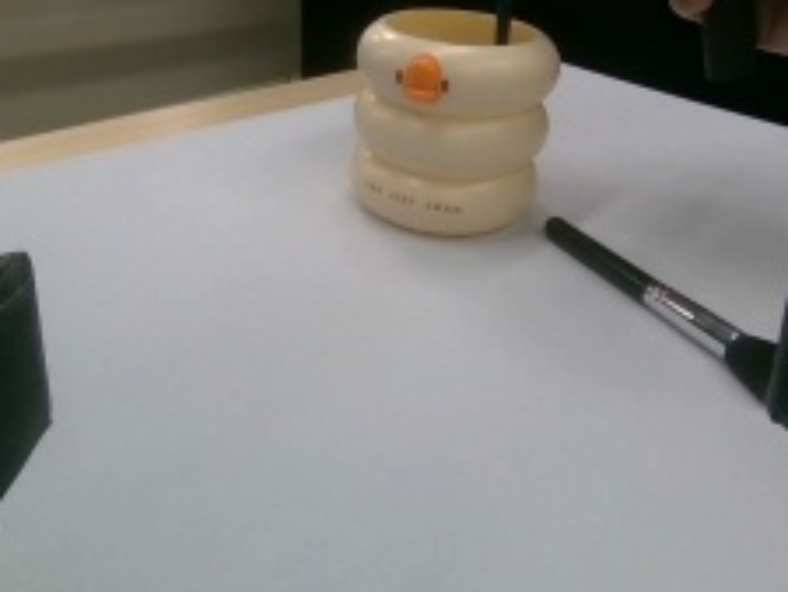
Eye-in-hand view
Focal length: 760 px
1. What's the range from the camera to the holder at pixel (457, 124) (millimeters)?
362 millimeters
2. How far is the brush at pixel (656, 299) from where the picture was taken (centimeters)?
33.6 centimeters
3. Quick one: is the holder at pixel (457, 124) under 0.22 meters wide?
yes
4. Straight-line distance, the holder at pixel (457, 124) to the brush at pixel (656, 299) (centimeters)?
12.0 centimeters
